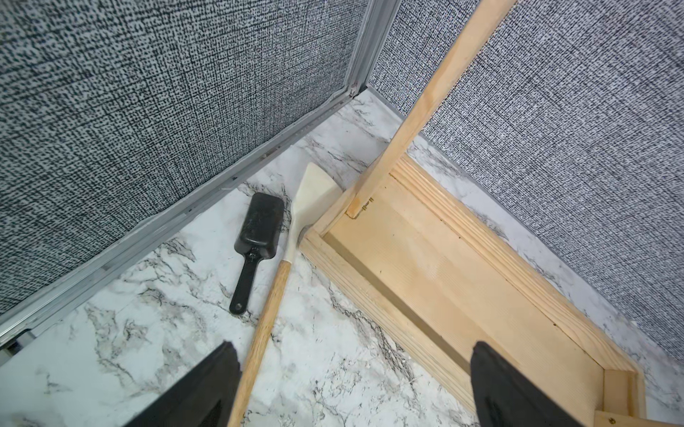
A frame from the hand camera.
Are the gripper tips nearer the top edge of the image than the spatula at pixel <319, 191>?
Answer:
no
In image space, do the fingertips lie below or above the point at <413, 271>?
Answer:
below
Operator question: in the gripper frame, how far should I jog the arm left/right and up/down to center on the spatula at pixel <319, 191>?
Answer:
44 mm to the left and 39 mm down
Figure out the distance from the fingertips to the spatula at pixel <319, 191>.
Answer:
approx. 274 mm
